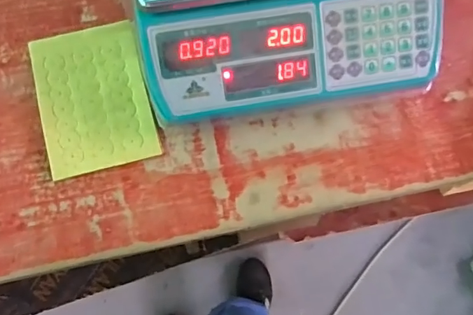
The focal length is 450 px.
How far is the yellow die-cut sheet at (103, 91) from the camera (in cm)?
48.5
